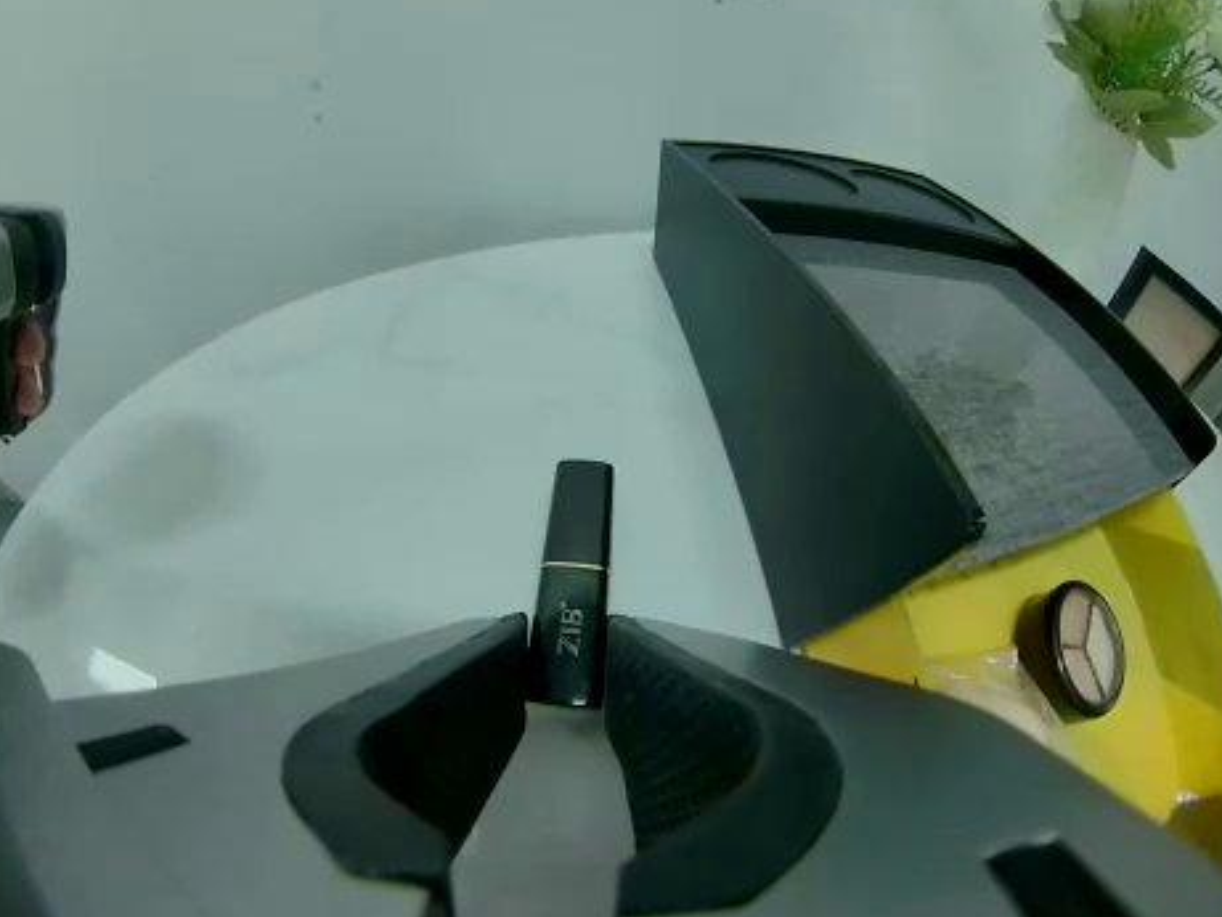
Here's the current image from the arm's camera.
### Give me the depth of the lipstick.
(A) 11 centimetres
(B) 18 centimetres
(A) 11 centimetres

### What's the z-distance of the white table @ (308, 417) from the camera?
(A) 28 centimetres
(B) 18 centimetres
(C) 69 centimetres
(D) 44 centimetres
(B) 18 centimetres

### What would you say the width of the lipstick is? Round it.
2 centimetres

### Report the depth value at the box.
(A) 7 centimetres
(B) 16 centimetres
(A) 7 centimetres

